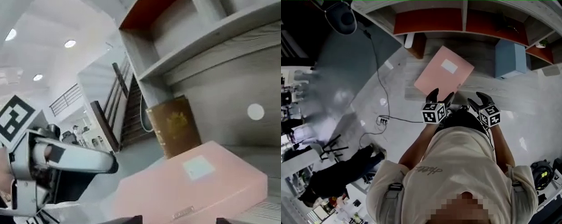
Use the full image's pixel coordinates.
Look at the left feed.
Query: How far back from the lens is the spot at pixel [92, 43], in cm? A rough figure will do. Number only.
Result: 454
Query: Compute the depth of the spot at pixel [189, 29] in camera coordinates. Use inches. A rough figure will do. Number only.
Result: 17
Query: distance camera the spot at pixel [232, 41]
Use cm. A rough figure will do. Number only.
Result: 31
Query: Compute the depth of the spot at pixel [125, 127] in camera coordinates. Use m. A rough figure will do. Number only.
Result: 4.07
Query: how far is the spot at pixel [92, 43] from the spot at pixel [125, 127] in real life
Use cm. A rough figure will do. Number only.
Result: 291
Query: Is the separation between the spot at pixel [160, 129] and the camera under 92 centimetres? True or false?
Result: true
